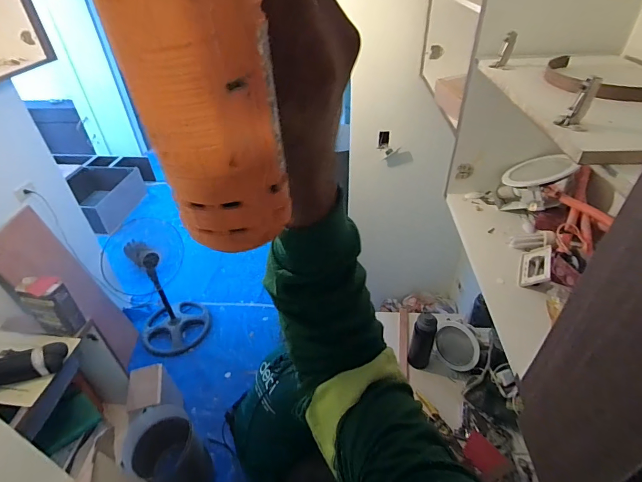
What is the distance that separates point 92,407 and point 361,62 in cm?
216.9

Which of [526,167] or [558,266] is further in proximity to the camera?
[526,167]

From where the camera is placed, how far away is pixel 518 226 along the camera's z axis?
40.24 inches

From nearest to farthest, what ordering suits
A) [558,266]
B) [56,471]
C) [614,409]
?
[614,409] → [558,266] → [56,471]

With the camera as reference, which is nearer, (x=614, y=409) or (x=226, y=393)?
(x=614, y=409)

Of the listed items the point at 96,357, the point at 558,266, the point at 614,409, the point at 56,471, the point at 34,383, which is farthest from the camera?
the point at 96,357

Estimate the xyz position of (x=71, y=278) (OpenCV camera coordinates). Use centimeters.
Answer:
(-146.3, 22.3, 212.6)

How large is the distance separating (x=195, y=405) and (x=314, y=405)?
2135 mm

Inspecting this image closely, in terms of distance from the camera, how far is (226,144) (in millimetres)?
123

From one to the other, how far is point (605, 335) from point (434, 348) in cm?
100.3

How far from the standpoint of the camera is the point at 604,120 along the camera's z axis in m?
0.553

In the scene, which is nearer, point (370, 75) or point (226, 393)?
point (370, 75)

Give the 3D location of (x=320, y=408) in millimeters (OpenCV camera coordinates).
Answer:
(0, 161, 349)

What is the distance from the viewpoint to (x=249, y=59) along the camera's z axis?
0.119m

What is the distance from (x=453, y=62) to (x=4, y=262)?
2.255 meters

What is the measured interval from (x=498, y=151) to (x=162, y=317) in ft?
7.948

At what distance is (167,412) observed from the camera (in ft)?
6.825

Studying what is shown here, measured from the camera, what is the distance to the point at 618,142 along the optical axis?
493 millimetres

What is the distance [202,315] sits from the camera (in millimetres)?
2659

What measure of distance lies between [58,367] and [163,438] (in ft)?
1.823

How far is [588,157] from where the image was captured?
512mm

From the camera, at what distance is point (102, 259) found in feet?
7.201

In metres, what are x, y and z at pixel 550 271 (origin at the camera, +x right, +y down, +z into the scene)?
(0.517, 0.070, 0.823)
